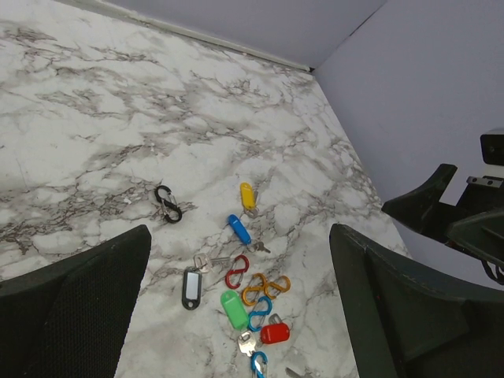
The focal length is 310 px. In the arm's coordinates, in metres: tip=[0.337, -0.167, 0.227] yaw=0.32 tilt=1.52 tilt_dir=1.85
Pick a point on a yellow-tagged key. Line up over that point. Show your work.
Yellow-tagged key: at (247, 192)
Going straight down, the gripper lands at: (105, 320)
Gap right in the image ≈ 0.156 m
Gap up in the image ≈ 0.212 m
Image right, in the arm's axes = (cos(yaw), sin(yaw)) = (cos(0.32), sin(0.32)) = (0.949, 0.315)
Image up, in the arm's axes = (-sin(yaw), cos(yaw)) = (-0.315, 0.949)
Move = gap right × image right + gap up × image up = 0.156 × (0.949, 0.315) + 0.212 × (-0.315, 0.949) = (0.081, 0.250) m
Target = tip + move = (0.337, -0.167) + (0.081, 0.250) = (0.418, 0.083) m
Distance to move = √(0.081² + 0.250²) = 0.263 m
Lined up to begin with (within 0.02 m)? 0.263 ≥ 0.02, so no
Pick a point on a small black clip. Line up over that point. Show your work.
Small black clip: at (168, 202)
Going straight down, the gripper lands at: (105, 320)
Gap right in the image ≈ 0.036 m
Gap up in the image ≈ 0.142 m
Image right, in the arm's axes = (cos(yaw), sin(yaw)) = (cos(0.32), sin(0.32)) = (0.949, 0.315)
Image up, in the arm's axes = (-sin(yaw), cos(yaw)) = (-0.315, 0.949)
Move = gap right × image right + gap up × image up = 0.036 × (0.949, 0.315) + 0.142 × (-0.315, 0.949) = (-0.011, 0.146) m
Target = tip + move = (0.337, -0.167) + (-0.011, 0.146) = (0.326, -0.021) m
Distance to move = √((-0.011)² + 0.146²) = 0.146 m
Lined up to begin with (within 0.02 m)? 0.146 ≥ 0.02, so no
